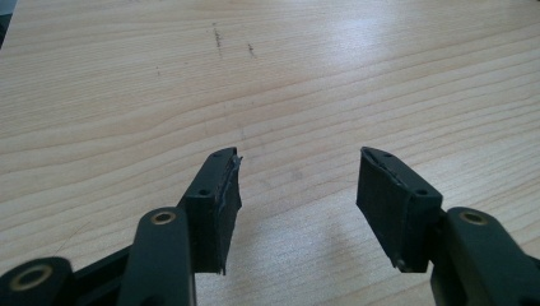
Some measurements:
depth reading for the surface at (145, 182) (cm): 14
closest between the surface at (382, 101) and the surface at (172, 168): surface at (172, 168)
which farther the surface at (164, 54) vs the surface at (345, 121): surface at (164, 54)
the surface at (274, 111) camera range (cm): 16
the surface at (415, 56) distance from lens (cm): 19
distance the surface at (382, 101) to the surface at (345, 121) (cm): 3
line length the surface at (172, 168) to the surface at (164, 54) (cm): 9
